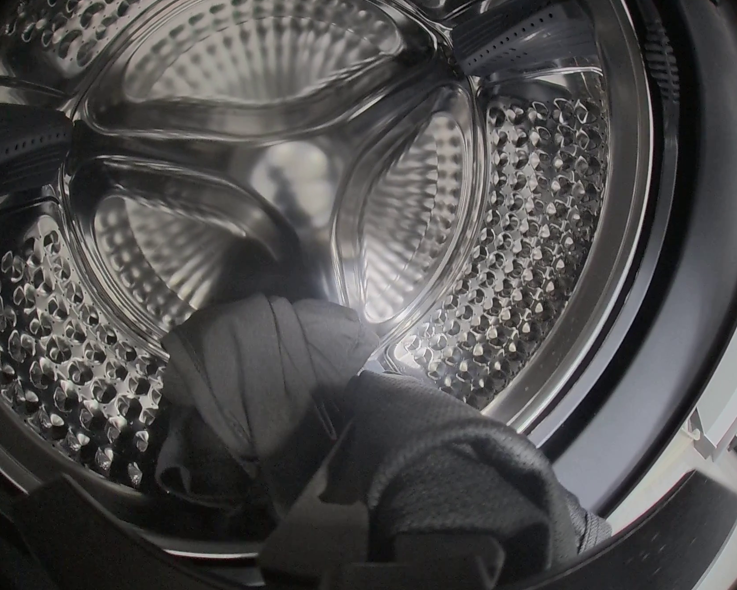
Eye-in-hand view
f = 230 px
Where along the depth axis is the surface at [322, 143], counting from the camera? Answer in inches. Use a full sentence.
The surface at [322, 143] appears at a camera distance of 7.2 inches.
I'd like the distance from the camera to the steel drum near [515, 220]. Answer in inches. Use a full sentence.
Looking through the camera, the steel drum near [515, 220] is about 10.1 inches away.
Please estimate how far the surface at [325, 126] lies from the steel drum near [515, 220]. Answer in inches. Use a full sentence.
The distance from the surface at [325, 126] to the steel drum near [515, 220] is 9.7 inches.
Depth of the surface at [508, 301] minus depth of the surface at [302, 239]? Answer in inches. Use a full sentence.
Relative to the camera, the surface at [508, 301] is deeper than the surface at [302, 239] by 1.4 inches.
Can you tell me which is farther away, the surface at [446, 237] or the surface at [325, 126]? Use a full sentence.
Of the surface at [446, 237] and the surface at [325, 126], the camera is farther from the surface at [446, 237].
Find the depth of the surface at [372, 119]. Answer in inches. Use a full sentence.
The photo places the surface at [372, 119] at a depth of 7.6 inches.
